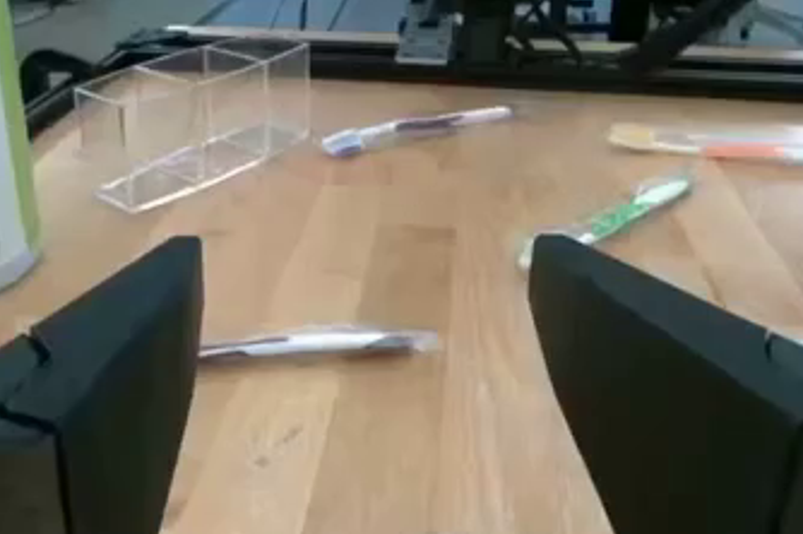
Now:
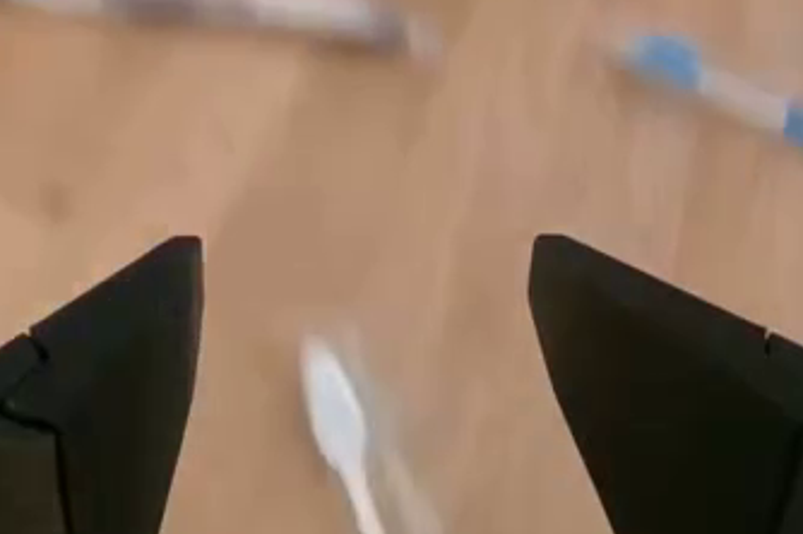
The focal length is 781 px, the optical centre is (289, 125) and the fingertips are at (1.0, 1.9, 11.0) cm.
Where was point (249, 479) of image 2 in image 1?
out of view
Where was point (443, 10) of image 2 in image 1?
[427, 320]
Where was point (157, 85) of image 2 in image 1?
[231, 409]
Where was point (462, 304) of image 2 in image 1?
[521, 513]
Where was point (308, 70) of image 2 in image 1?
[347, 375]
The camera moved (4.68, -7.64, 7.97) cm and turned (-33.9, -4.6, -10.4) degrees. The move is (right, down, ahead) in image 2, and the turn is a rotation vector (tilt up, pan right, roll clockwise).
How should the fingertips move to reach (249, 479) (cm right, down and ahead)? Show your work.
Match in image 1: out of view, so can't triangulate
Depth ≈ 20.1 cm
Right of the camera = (x − centre x) × depth ÷ focal length = (249 − 289) × 20.1 ÷ 781 = -1.0 cm
Down from the camera = (y − centre y) × depth ÷ focal length = (479 − 125) × 20.1 ÷ 781 = 9.1 cm
Offset = (right, down, depth) − fingertips = (-1.0, 9.1, 20.1) − (1.0, 1.9, 11.0) = (-2.0, 7.2, 9.1) cm
Between the fingers? no
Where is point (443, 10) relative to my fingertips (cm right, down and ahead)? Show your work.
Match in image 1: (427, 320)
Lens distortion: small
With the camera's turn undone = (427, 320) rotated by (33.9, 4.6, 10.4) degrees = (503, -126)
Parallax in y = -126 − 10 = -136 px
Pixels from centre = -126 − 125 = -251 px
Depth = (focal length × move down − pixels from centre × move ahead) ÷ parallax = (781 × (-7.64) − (-251) × 7.97) ÷ (-136) = (-5966.84 − (-2000.47)) ÷ (-136) = -3966.37 ÷ (-136) = 29.2 cm
Right of the camera = (x − centre x) × depth ÷ focal length = (443 − 289) × 29.2 ÷ 781 = 5.8 cm
Down from the camera = (y − centre y) × depth ÷ focal length = (10 − 125) × 29.2 ÷ 781 = -4.3 cm
Offset = (right, down, depth) − fingertips = (5.8, -4.3, 29.2) − (1.0, 1.9, 11.0) = (4.8, -6.2, 18.2) cm
Between the fingers? no
